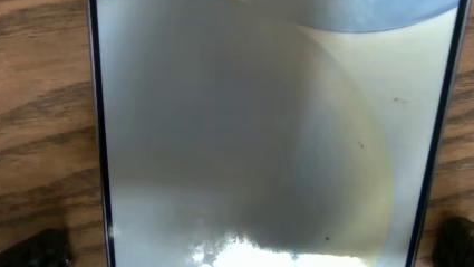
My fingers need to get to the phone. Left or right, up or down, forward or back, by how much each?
Expressed in the hand's own frame, the displacement to the phone is 0.8 cm right, 4.0 cm up and 0.1 cm forward.
